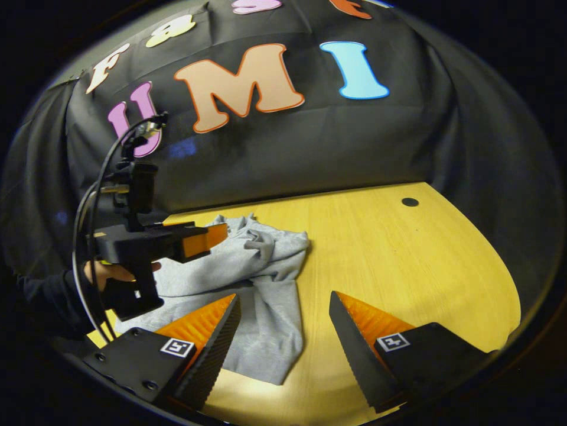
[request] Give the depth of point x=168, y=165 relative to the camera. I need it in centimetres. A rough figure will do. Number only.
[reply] 63
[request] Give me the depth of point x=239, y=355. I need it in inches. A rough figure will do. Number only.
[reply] 8
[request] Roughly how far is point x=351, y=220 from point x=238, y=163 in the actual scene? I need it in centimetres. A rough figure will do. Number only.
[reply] 42
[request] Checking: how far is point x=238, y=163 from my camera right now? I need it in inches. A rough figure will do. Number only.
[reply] 24
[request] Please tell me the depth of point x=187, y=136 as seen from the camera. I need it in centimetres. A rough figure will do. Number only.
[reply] 57
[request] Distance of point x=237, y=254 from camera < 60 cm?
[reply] Yes
